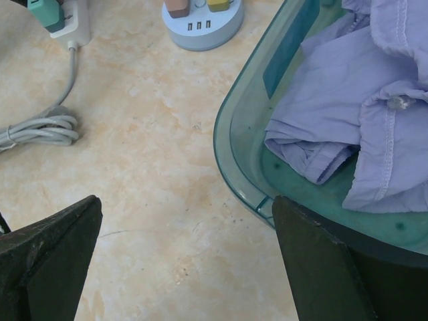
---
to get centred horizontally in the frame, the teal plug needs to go right.
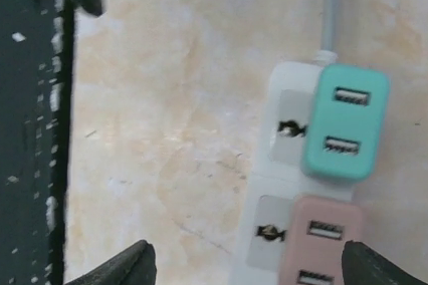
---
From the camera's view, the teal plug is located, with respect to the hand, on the right.
